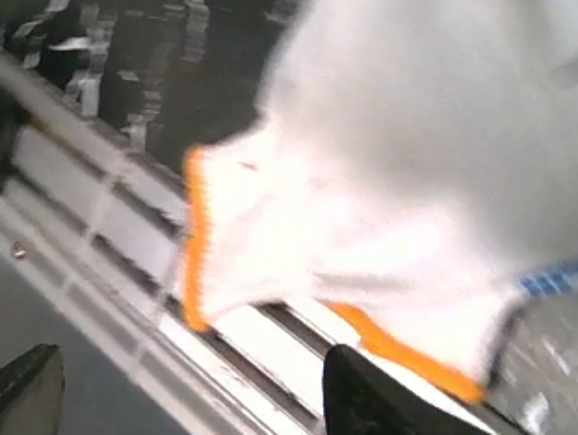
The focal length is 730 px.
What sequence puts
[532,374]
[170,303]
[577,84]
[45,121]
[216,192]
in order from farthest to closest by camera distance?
1. [45,121]
2. [170,303]
3. [216,192]
4. [532,374]
5. [577,84]

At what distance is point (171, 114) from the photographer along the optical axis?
0.31 meters

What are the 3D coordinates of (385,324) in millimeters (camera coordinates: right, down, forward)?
(32, 36, 251)

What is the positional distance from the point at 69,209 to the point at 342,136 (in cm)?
16.4

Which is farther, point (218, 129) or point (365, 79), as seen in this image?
point (218, 129)

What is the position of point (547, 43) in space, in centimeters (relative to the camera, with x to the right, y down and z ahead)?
(7.2, -4.8, 21.7)

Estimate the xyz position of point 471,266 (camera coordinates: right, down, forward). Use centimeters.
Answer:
(5.7, 1.6, 23.6)

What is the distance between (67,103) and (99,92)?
22mm

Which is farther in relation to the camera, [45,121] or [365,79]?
[45,121]

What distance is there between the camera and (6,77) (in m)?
0.36

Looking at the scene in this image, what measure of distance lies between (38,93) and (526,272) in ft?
0.80

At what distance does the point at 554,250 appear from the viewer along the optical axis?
0.23m

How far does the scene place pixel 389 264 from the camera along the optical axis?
0.820 ft

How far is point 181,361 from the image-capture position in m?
0.32

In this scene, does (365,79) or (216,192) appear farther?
(216,192)

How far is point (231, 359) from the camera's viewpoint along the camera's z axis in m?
0.30

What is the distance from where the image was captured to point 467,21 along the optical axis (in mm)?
222

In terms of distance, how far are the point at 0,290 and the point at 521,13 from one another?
0.947ft

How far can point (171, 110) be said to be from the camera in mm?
309

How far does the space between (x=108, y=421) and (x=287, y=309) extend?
0.12 metres

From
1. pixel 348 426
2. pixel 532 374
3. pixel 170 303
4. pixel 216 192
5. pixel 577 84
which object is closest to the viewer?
pixel 348 426

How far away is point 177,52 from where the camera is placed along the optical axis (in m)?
0.30

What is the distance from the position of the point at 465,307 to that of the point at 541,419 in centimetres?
4.3
